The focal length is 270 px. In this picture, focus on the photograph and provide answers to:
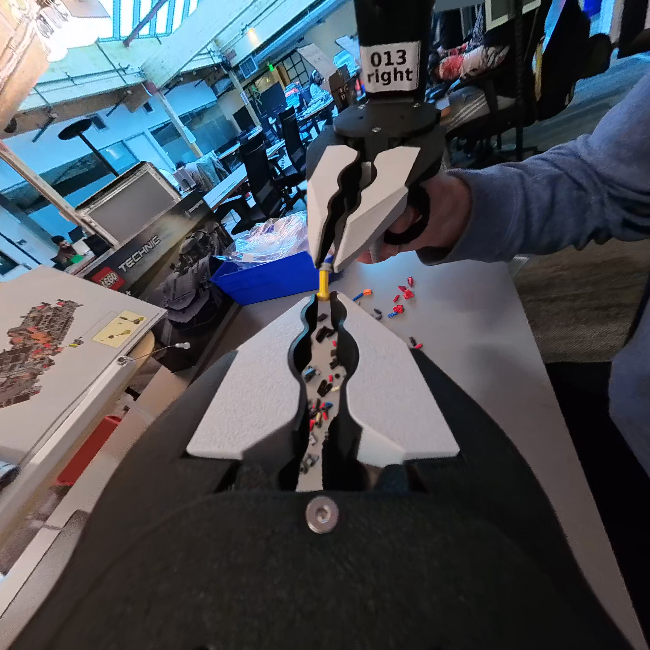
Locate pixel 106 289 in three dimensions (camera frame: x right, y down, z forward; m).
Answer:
(-0.342, -0.056, 0.427)

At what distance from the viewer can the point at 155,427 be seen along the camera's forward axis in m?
0.07

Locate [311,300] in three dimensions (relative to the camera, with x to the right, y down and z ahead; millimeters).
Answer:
(-6, -11, 125)

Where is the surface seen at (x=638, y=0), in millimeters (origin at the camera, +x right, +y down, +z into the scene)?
(405, -419, 352)

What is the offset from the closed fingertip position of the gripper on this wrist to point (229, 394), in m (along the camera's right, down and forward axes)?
(-0.027, 0.035, -0.074)

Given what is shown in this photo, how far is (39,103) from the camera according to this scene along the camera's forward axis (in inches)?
188.52

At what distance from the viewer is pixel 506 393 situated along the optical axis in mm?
292

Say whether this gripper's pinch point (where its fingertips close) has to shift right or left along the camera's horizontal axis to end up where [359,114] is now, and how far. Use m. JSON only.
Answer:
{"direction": "right", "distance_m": 0.025}

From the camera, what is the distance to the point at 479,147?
198.3 cm

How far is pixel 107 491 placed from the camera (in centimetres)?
5.6

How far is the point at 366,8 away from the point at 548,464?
0.36 metres

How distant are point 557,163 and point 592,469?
31.4 cm

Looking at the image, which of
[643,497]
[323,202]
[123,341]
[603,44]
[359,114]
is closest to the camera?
[323,202]

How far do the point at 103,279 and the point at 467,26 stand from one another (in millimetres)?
2621

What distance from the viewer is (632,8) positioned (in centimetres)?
35.9

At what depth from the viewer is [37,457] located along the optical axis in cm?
26.8

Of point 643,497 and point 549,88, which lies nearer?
point 643,497

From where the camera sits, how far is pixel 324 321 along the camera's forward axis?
0.52 metres

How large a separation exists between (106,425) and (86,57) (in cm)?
694.1

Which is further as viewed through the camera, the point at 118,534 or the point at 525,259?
the point at 525,259

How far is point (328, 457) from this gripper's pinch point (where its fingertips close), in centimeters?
21.7

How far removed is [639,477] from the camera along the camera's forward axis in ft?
0.82

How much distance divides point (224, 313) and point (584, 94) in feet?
11.66

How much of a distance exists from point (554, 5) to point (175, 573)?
2.38m

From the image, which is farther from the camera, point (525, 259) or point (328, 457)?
point (525, 259)

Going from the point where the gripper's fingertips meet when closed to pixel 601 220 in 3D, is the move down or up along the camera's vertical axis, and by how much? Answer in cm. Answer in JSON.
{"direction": "up", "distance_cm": 9.9}

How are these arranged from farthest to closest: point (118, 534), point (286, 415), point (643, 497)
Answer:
point (643, 497) > point (286, 415) > point (118, 534)
